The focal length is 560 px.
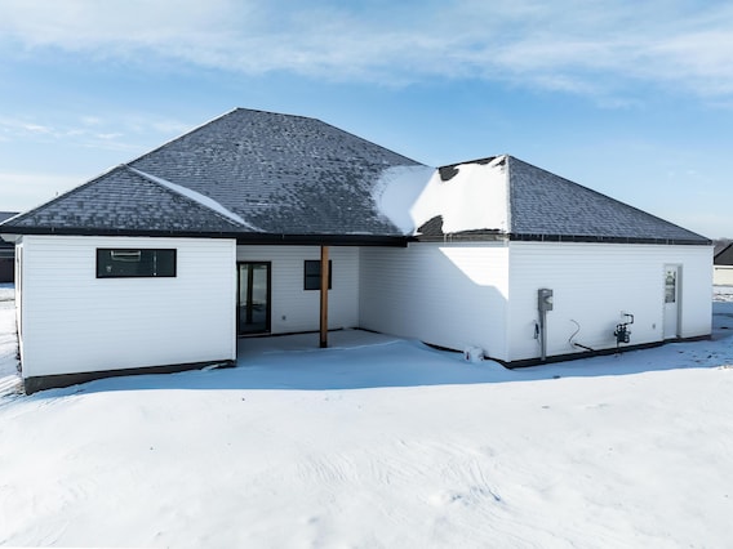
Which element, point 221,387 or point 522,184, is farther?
point 522,184

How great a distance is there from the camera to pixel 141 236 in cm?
1088

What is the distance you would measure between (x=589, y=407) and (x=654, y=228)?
8.19 meters

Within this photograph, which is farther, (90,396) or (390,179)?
(390,179)

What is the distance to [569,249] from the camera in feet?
43.0

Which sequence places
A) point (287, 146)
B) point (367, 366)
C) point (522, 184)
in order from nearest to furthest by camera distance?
point (367, 366) → point (522, 184) → point (287, 146)

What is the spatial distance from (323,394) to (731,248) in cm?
4174

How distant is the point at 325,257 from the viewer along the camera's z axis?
13.7 m

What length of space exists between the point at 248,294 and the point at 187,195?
13.7ft

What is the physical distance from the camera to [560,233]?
12.8 m

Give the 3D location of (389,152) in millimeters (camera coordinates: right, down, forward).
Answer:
(777, -4213, 19266)

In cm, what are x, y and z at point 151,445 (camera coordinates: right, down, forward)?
(-282, 225, 733)

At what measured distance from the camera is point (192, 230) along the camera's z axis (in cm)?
1129

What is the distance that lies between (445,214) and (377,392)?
614 centimetres

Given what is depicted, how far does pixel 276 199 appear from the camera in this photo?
46.6ft

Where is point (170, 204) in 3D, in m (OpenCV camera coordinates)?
(-4.18, -1.50, 11.92)

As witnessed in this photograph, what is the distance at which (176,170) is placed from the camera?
13874mm

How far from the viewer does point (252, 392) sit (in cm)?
983

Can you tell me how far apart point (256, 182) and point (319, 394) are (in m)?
7.01

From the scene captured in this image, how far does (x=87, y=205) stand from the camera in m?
11.0

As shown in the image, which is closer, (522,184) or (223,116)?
(522,184)

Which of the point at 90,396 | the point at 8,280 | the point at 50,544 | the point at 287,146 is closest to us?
the point at 50,544

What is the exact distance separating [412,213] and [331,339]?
4209mm
